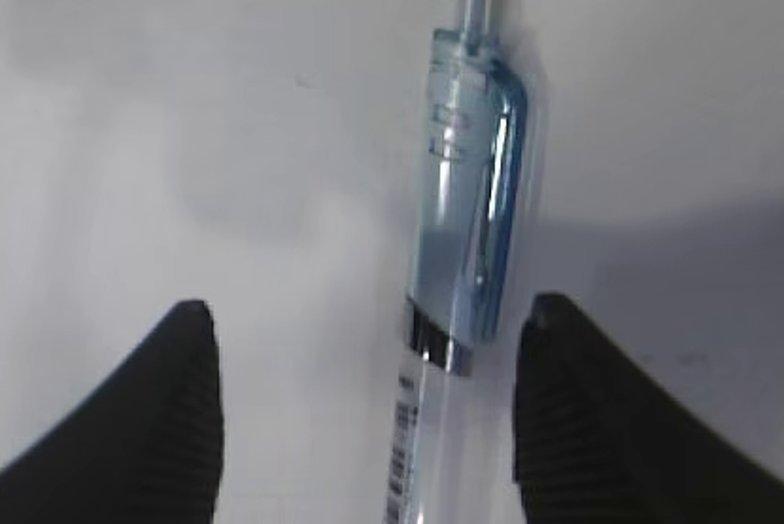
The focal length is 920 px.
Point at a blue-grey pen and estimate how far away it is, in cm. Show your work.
Position in the image: (475, 112)
Opposite edges: (410, 287), (500, 296)
Span in pixels = √((500 - 410)² + (296 - 287)²) = 90 px
Actual span ≈ 1.4 cm
Distance from the camera = focal length × actual span / span in pixels = 920 × 1.4 / 90 = 14.3 cm
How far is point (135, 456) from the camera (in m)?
0.082
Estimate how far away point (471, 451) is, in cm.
15.3
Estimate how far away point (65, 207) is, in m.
0.163
